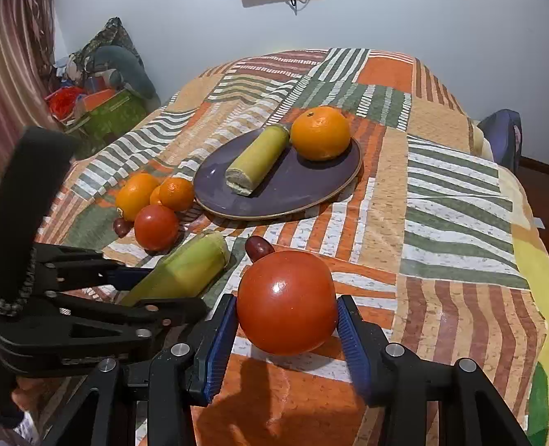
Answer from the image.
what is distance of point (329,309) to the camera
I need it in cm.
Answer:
10.0 centimetres
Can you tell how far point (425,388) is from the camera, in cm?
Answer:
5.0 centimetres
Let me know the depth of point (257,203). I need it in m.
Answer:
0.250 metres
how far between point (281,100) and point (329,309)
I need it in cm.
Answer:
40.8 centimetres
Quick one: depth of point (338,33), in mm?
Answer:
976 millimetres
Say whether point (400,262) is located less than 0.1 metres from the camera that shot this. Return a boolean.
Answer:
False
